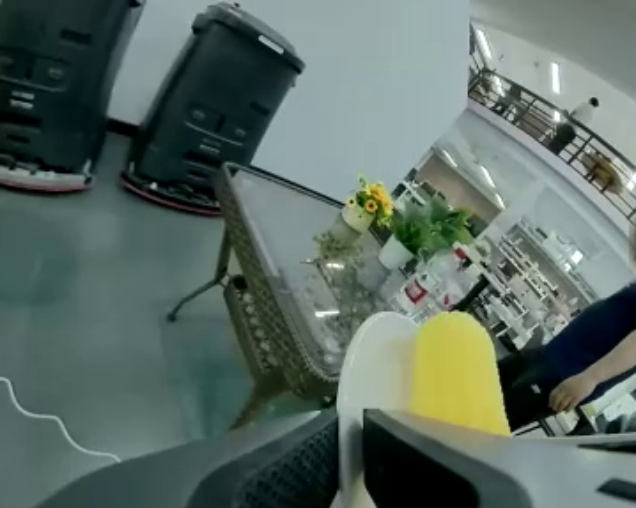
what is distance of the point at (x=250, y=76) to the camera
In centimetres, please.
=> I'd estimate 118.6 centimetres.
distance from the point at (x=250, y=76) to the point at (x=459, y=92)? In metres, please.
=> Best guess: 2.757 metres.
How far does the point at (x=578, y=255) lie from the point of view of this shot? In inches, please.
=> Somewhere near 126.6 inches.
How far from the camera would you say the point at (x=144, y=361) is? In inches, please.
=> Roughly 30.8 inches.
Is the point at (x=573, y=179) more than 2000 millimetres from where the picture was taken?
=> yes
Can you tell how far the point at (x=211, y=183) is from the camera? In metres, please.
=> Approximately 1.476 metres.
